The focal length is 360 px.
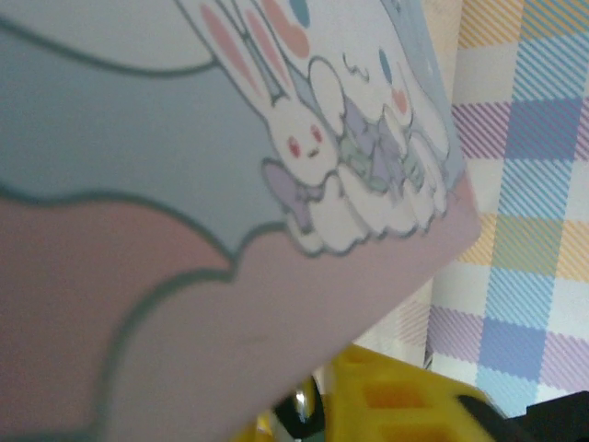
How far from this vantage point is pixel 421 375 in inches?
2.75

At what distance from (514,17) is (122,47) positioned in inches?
26.65

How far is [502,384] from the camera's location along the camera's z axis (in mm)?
603

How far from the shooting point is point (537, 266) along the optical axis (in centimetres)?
55.9

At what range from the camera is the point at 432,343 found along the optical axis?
0.660 meters

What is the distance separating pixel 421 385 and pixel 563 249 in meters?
0.611

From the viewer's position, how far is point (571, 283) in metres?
0.537

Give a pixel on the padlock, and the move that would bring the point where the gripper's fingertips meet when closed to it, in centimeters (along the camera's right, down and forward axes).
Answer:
[306, 411], offset (0.3, 0.9, -1.0)

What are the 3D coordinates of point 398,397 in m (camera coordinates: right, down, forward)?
(0.021, 0.033, 0.068)

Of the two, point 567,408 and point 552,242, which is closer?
point 567,408

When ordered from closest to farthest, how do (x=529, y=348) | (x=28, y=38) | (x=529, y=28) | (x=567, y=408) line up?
(x=28, y=38)
(x=567, y=408)
(x=529, y=28)
(x=529, y=348)

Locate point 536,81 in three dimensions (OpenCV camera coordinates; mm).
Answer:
(371, -211, 536)

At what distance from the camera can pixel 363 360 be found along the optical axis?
7.6 centimetres

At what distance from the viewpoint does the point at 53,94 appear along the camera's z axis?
0.046 meters

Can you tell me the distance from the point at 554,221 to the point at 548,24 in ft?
0.947

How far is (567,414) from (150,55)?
0.138 m

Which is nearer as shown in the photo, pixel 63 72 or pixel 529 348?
pixel 63 72

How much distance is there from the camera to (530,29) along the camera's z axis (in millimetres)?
534
